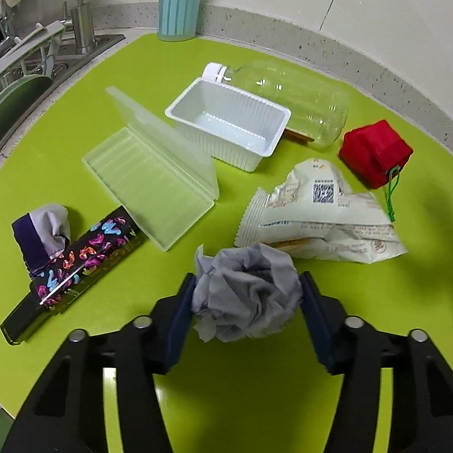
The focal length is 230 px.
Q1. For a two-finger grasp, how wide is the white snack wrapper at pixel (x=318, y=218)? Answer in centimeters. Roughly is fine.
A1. 7cm

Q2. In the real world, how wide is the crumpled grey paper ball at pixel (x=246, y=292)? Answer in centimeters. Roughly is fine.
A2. 5cm

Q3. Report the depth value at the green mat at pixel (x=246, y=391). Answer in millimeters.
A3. 111mm

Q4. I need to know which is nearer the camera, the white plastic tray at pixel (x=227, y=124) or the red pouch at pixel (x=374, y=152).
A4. The red pouch

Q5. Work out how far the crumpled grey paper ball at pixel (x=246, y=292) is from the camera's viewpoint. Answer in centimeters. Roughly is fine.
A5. 10cm

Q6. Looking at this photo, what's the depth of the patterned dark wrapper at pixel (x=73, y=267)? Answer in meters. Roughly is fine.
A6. 0.10m

